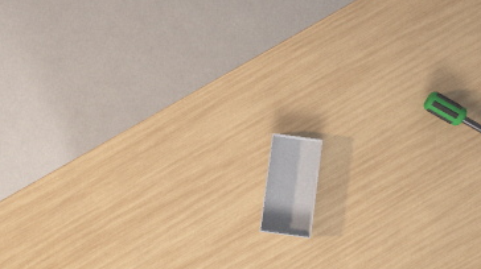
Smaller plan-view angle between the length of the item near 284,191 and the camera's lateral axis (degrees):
82
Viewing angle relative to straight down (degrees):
7
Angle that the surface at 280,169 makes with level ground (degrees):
0
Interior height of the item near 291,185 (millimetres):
20
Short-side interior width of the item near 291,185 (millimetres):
63
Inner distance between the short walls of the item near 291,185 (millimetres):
125
